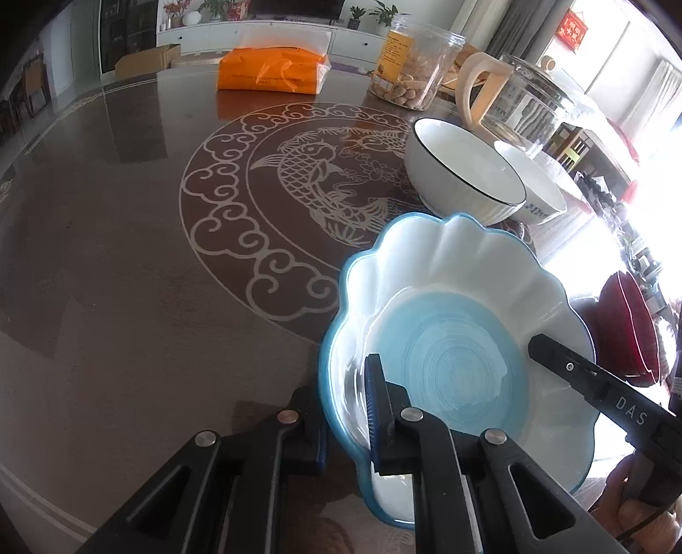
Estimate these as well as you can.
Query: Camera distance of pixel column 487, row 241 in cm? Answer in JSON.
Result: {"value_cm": 14.9}
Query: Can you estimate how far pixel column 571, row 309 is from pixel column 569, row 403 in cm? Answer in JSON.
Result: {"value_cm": 6.1}
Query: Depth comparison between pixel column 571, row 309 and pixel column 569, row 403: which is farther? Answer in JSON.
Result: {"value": "pixel column 571, row 309"}
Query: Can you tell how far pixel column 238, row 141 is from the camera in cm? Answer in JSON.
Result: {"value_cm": 21.9}
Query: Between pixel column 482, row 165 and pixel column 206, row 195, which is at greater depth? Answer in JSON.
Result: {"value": "pixel column 482, row 165"}
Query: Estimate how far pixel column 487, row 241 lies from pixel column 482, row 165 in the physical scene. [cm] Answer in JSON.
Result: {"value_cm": 11.9}
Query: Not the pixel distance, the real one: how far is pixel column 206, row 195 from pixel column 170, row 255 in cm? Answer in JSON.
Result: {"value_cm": 5.6}
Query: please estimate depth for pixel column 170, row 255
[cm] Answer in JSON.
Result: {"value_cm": 14.6}
